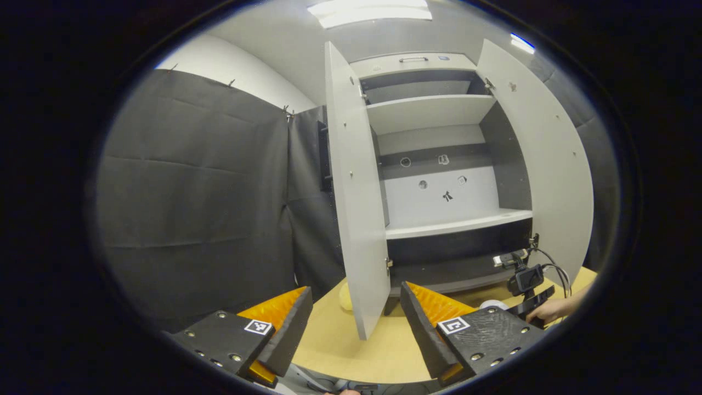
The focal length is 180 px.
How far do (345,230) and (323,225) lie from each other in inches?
31.99

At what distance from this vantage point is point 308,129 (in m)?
1.08

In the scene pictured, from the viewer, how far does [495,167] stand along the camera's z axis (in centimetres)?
53.0

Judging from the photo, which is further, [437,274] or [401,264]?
[401,264]

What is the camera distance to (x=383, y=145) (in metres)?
0.78

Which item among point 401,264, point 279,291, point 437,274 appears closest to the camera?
point 437,274

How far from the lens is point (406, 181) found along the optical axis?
733 millimetres

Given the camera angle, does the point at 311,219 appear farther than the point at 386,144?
Yes

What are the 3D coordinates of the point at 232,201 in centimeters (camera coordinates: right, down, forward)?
(-65.4, 0.6, 81.1)

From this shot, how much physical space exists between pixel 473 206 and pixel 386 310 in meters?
0.56

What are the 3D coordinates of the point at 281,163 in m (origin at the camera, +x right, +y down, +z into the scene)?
(-0.483, -0.288, 1.114)

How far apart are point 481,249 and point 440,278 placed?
29.3 cm

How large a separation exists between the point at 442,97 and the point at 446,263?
0.70 metres

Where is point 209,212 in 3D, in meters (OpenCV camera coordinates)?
(-0.713, 0.068, 0.670)

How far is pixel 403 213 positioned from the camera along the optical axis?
733 mm

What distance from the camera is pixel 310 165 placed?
105.6cm

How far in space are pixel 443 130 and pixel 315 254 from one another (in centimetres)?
105.3

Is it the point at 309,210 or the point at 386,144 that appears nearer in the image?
the point at 386,144

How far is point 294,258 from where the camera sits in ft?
3.57

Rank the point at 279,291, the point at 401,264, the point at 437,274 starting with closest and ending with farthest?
the point at 437,274 < the point at 401,264 < the point at 279,291

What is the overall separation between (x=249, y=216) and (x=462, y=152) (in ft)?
3.79

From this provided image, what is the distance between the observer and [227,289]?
24.79 inches

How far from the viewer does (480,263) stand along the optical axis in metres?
0.48
